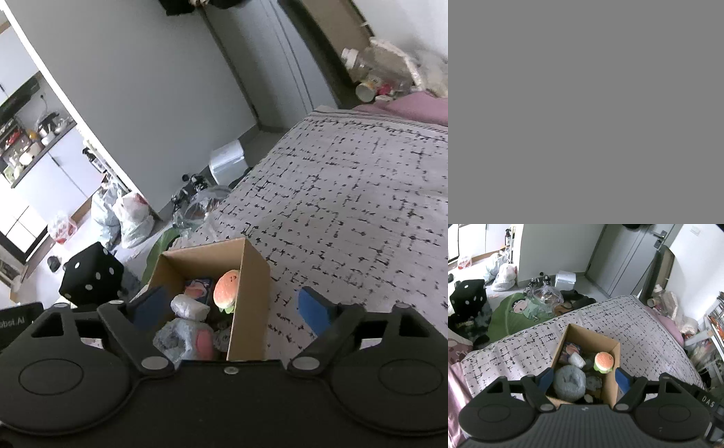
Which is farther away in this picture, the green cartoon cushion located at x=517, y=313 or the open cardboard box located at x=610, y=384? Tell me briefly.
My answer is the green cartoon cushion.
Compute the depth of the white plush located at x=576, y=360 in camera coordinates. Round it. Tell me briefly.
Somewhere near 30 cm.
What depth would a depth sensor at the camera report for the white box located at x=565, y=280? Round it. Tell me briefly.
I'd estimate 118 cm.
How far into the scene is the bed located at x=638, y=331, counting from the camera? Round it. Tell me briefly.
Somewhere near 54 cm.
